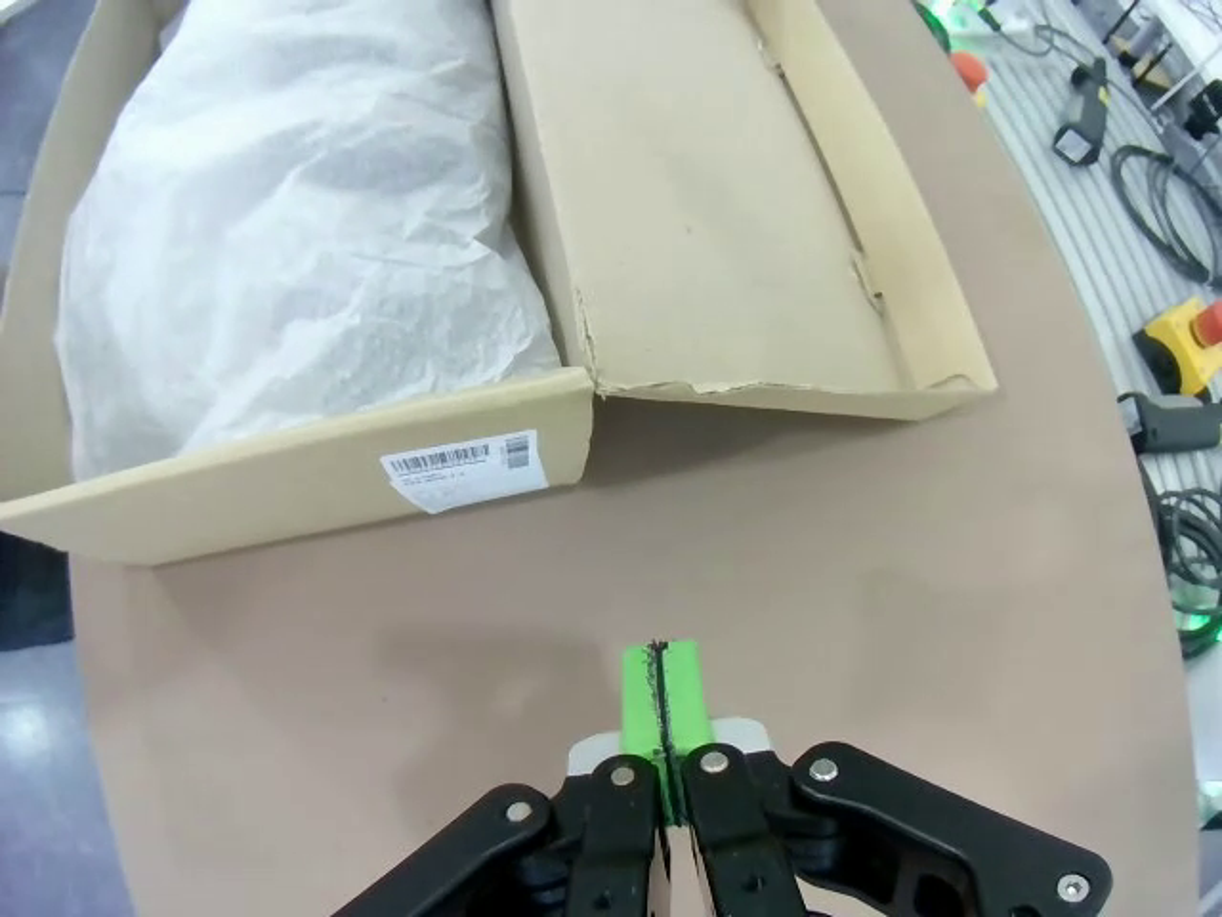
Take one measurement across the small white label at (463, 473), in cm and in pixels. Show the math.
Real size ≈ 5.2 cm
Endpoints: (396, 487), (538, 459)
Size in the image = sqrt((538 - 396)^2 + (487 - 459)^2) = 145 px
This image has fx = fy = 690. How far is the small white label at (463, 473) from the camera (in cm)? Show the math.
Depth = focal length * real size / size in the image = 690 * 5.2 / 145 = 24.7 cm
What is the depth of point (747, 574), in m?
0.30
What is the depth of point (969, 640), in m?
0.31
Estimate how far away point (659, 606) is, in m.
0.30
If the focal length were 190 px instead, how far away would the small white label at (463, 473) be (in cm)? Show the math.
Depth = focal length * real size / size in the image = 190 * 5.2 / 145 = 6.8 cm
